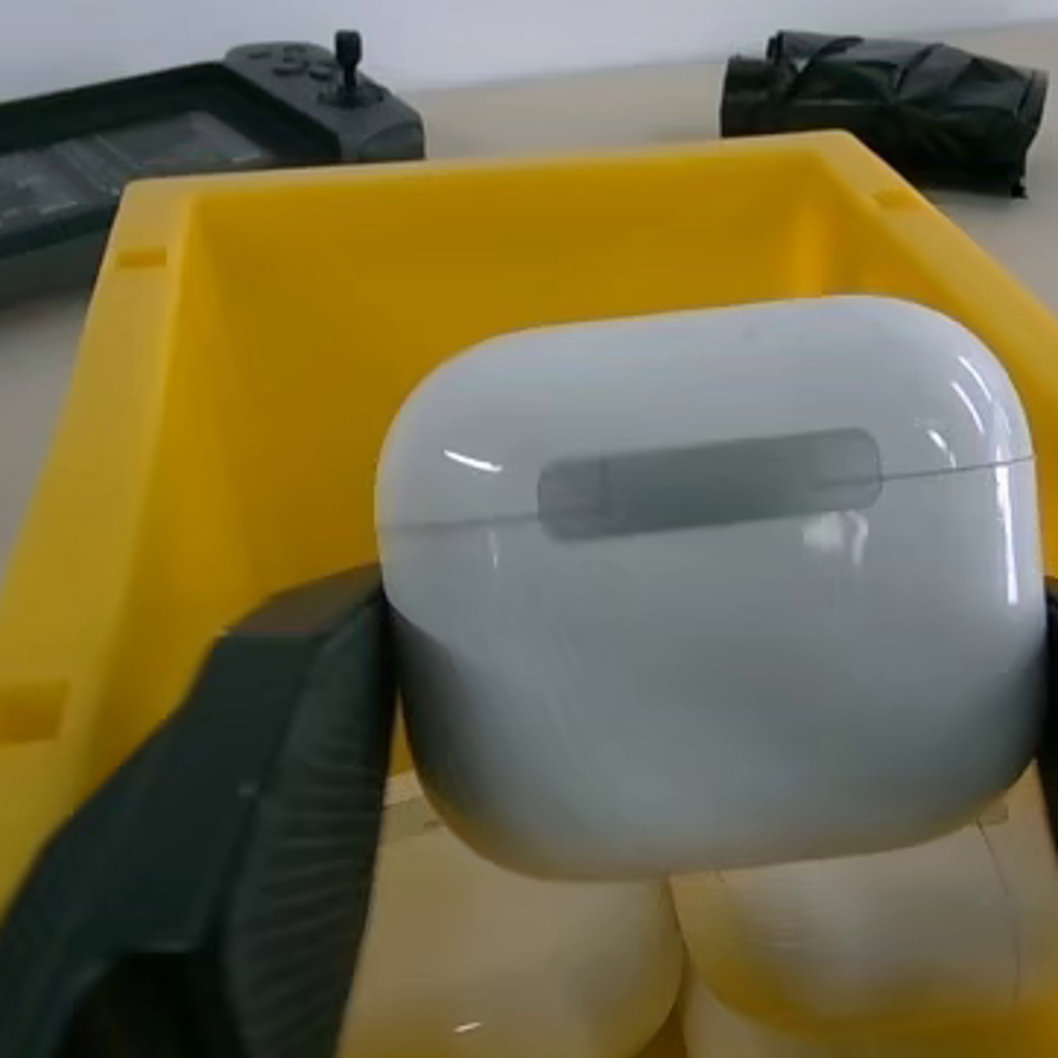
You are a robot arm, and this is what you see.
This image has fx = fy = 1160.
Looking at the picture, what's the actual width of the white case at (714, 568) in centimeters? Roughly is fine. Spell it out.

five centimetres

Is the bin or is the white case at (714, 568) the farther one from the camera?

the bin

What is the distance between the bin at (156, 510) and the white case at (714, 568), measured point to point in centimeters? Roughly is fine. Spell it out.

seven centimetres

